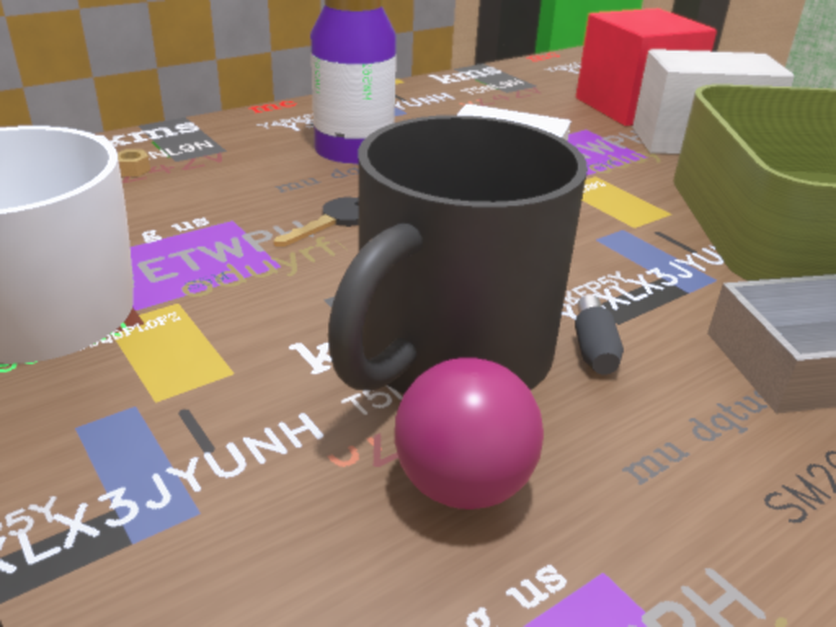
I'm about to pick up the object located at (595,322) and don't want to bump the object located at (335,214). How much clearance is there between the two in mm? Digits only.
117
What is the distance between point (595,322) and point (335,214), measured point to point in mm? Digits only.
144
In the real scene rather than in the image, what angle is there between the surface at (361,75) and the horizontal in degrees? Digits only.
90
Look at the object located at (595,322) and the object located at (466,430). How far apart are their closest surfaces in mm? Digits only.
51
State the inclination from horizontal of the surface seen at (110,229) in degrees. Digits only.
87
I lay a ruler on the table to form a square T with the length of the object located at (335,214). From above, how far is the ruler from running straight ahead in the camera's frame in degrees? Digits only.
49
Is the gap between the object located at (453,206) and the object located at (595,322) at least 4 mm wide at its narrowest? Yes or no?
Yes
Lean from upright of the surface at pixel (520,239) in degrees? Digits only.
0
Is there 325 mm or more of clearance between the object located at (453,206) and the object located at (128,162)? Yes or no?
No
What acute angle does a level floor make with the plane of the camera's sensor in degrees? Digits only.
56
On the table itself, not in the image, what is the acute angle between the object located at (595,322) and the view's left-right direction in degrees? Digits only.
89
